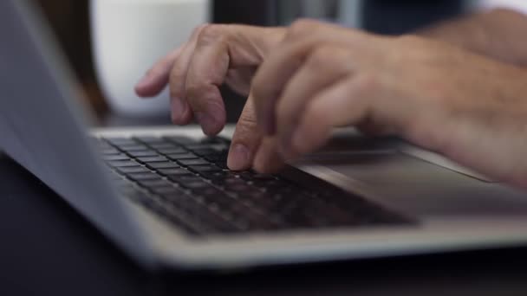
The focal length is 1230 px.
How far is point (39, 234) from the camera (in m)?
0.587
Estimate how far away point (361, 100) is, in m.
0.576
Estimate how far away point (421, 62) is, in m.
0.611
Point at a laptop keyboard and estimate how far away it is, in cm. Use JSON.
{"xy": [225, 191], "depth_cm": 60.3}
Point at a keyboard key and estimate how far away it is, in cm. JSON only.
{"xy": [155, 183], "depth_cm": 62.4}
